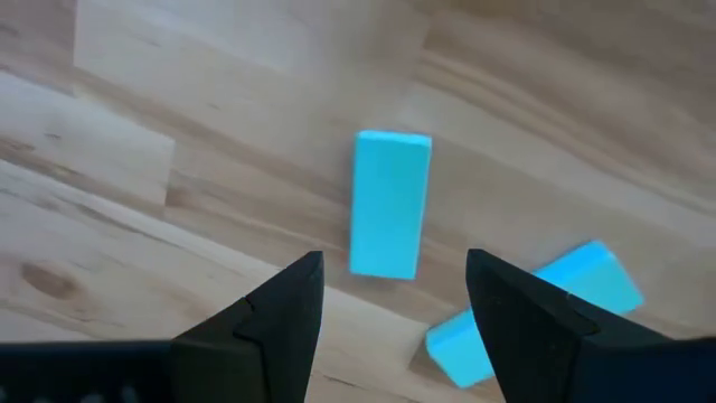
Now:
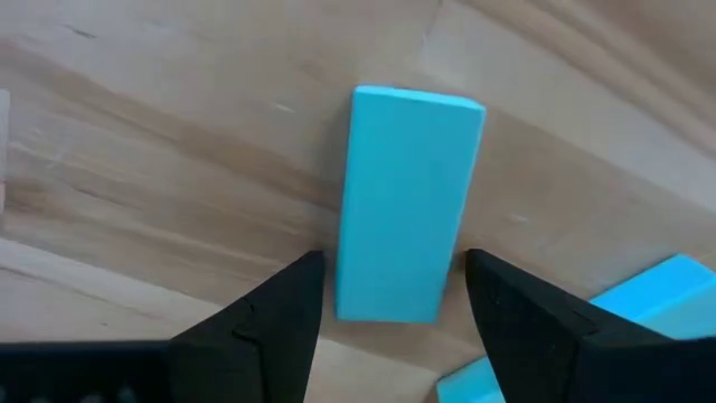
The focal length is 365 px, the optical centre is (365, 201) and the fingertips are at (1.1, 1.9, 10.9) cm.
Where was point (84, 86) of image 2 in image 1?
[212, 135]
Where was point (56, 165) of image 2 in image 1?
[194, 178]
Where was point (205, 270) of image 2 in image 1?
[270, 243]
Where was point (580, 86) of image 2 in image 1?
[502, 127]
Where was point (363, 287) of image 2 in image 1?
[363, 251]
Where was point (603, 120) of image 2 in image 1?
[521, 147]
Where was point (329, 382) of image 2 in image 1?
[344, 328]
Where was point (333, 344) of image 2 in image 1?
[348, 297]
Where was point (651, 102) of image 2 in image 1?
[553, 135]
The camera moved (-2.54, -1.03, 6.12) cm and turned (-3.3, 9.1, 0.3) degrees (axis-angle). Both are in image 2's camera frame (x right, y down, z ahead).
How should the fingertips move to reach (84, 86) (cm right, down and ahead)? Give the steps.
Match in image 1: (212, 135)
Lens distortion: small
With the camera's turn undone = (212, 135) rotated by (3.3, -9.1, -0.3) degrees = (135, 107)
Shift in x = 135 - 84 = 51 px
Pixels from centre = 135 - 365 = -230 px
Depth = (focal length * move right - pixels from centre * move ahead) / shift = (365 * (-2.54) - (-230) * 6.12) / 51 = (-927.1 - (-1407.6)) / 51 = 480.5 / 51 = 9.4 cm
Right of the camera = (x - centre x) * depth / focal length = (84 - 365) * 9.4 / 365 = -7.2 cm
Down from the camera = (y - centre y) * depth / focal length = (86 - 201) * 9.4 / 365 = -3.0 cm
From the fingertips = (right, down, depth) - fingertips = (-7.2, -3.0, 9.4) - (1.1, 1.9, 10.9) = (-8.3, -4.9, -1.5) cm
Between the fingers? no
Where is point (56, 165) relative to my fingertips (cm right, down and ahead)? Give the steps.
Match in image 1: (194, 178)
Lens distortion: small
With the camera's turn undone = (194, 178) rotated by (3.3, -9.1, -0.3) degrees = (115, 155)
Shift in x = 115 - 56 = 59 px
Pixels from centre = 115 - 365 = -250 px
Depth = (focal length * move right - pixels from centre * move ahead) / shift = (365 * (-2.54) - (-250) * 6.12) / 59 = (-927.1 - (-1530)) / 59 = 602.9 / 59 = 10.2 cm
Right of the camera: about -8.8 cm
Down from the camera: about -1.0 cm
From the fingertips = (right, down, depth) - fingertips = (-8.8, -1.0, 10.2) - (1.1, 1.9, 10.9) = (-9.9, -2.9, -0.7) cm
Between the fingers? no
